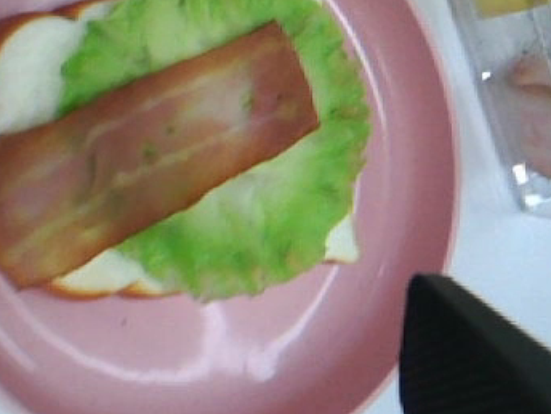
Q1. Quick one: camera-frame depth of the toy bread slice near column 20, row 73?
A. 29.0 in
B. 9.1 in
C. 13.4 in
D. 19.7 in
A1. B.

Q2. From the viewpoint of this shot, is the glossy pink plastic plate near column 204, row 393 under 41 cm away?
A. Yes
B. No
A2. A.

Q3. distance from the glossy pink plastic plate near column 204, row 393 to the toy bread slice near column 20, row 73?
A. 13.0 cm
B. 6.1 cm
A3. A.

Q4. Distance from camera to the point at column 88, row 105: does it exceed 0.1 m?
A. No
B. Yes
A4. B.

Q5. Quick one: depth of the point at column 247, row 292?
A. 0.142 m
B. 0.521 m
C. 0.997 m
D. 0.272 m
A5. D.

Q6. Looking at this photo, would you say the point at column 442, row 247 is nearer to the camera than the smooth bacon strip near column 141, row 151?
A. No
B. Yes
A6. A.

